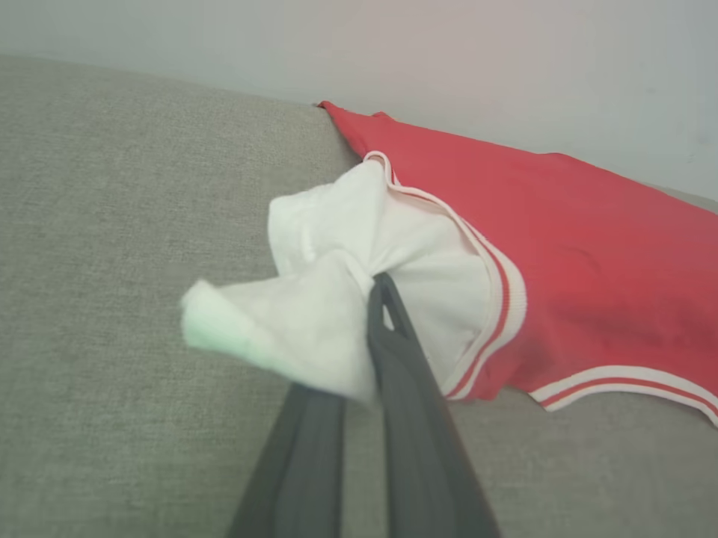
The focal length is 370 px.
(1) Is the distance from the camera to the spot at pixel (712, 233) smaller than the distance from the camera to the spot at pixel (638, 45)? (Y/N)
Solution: Y.
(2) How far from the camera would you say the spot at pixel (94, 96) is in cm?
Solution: It's 28.0 cm away.
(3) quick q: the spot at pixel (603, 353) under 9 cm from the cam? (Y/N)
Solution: N.
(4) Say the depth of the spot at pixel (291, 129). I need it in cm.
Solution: That's 30.8 cm.
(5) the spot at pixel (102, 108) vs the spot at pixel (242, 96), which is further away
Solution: The spot at pixel (242, 96), by depth.
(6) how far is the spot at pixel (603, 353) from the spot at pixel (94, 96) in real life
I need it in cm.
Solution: Straight line: 40.0 cm.
